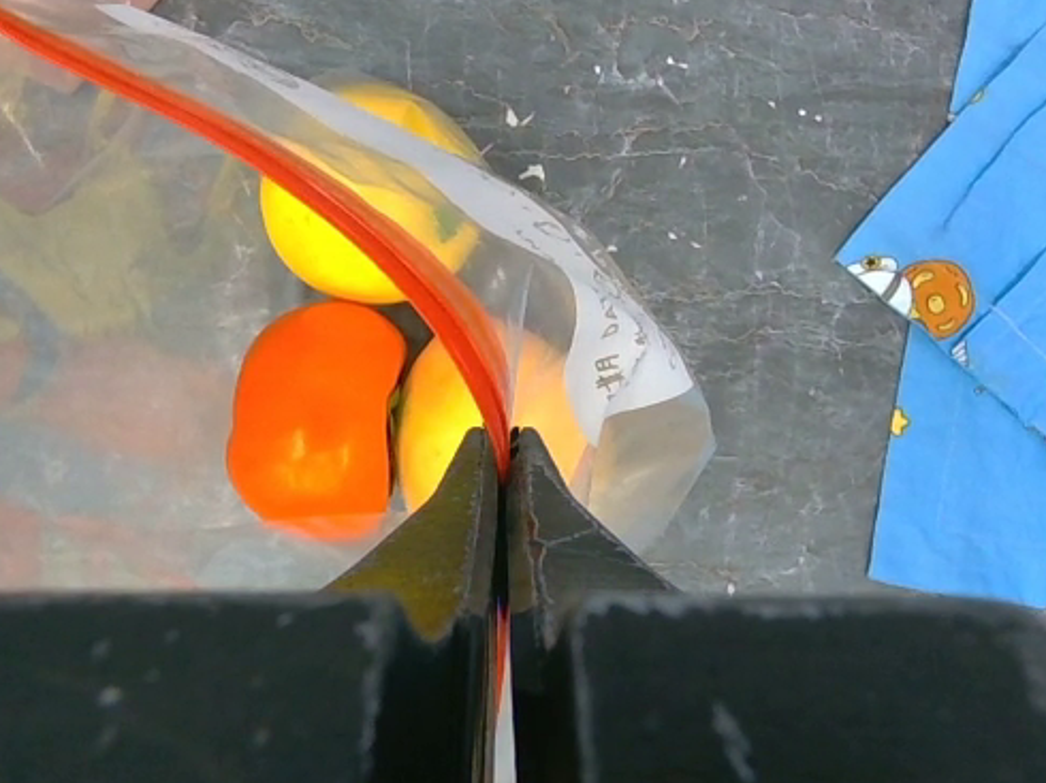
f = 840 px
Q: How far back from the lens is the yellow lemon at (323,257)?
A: It's about 0.292 m away.
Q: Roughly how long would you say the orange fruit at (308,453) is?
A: Best guess, 0.084 m.
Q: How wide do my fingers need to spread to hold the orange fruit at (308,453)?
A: Something like 0.055 m.
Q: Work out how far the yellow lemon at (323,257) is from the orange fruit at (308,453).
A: I'd say 0.068 m.
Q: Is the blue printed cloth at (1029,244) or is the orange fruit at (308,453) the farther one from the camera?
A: the blue printed cloth
